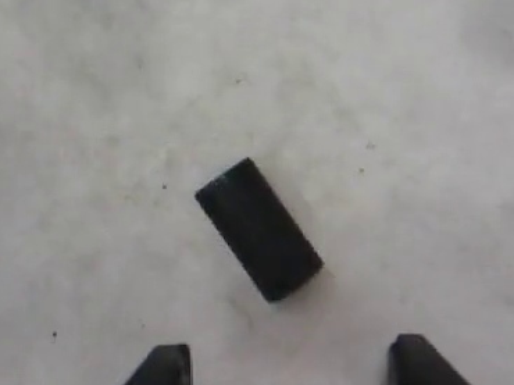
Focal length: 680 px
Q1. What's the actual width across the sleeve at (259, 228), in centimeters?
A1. 1.8

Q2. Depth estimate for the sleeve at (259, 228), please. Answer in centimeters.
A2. 17.6

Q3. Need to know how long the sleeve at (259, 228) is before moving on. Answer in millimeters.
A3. 37

